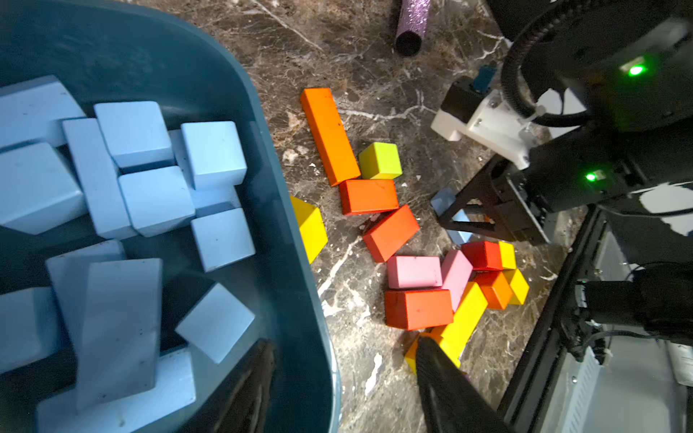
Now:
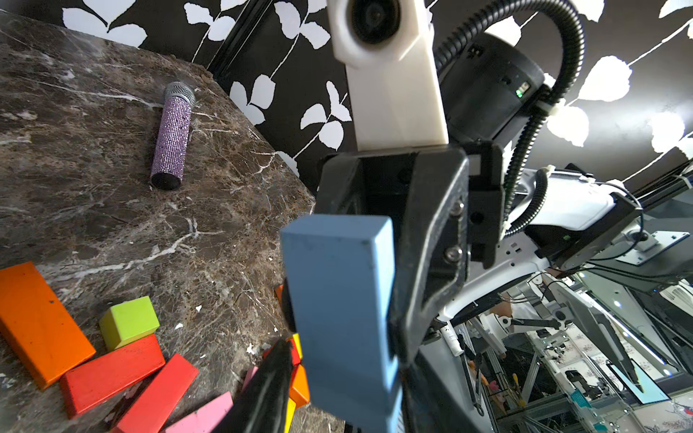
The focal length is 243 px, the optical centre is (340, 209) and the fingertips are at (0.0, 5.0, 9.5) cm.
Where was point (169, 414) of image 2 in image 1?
[398, 247]
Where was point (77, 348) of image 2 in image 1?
[351, 166]
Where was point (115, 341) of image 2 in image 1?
[372, 172]
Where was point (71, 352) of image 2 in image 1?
[349, 167]
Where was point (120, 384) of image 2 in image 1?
[372, 207]
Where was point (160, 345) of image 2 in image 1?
[395, 192]
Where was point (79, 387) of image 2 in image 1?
[352, 195]
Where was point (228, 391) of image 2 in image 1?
[434, 257]
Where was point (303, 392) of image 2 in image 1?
[500, 295]
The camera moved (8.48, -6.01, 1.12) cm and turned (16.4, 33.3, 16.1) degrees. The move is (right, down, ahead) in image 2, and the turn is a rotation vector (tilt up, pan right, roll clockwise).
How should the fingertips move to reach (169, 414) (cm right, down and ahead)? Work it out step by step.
In image 1: (398, 247)
Lens distortion: small
Without the rotation = (398, 247) rotated by (-16.4, -33.3, -16.1) degrees = (273, 328)
Disparity in x = 273 - 169 = 104 px
Pixels from centre = 273 - 340 = -67 px
Depth = (focal length × move right - pixels from centre × move ahead) / disparity = (243 × 8.48 - (-67) × 1.12) / 104 = (2060.64 - (-75.04)) / 104 = 2135.68 / 104 = 20.5 cm
Right of the camera ≈ -14.4 cm
Down from the camera ≈ 16.2 cm
From the fingertips = (right, down, depth) - fingertips = (-14.4, 16.2, 20.5) - (0.0, 5.0, 9.5) = (-14.4, 11.2, 11.0) cm
Is that point where the fingertips would close? no
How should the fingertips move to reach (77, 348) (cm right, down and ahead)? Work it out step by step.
In image 1: (351, 166)
Lens distortion: small
Without the rotation = (351, 166) rotated by (-16.4, -33.3, -16.1) degrees = (193, 257)
Disparity in x = 193 - 77 = 116 px
Pixels from centre = 193 - 340 = -147 px
Depth = (focal length × move right - pixels from centre × move ahead) / disparity = (243 × 8.48 - (-147) × 1.12) / 116 = (2060.64 - (-164.64)) / 116 = 2225.28 / 116 = 19.2 cm
Right of the camera ≈ -20.8 cm
Down from the camera ≈ 10.4 cm
From the fingertips = (right, down, depth) - fingertips = (-20.8, 10.4, 19.2) - (0.0, 5.0, 9.5) = (-20.8, 5.4, 9.7) cm
Is that point where the fingertips would close? no
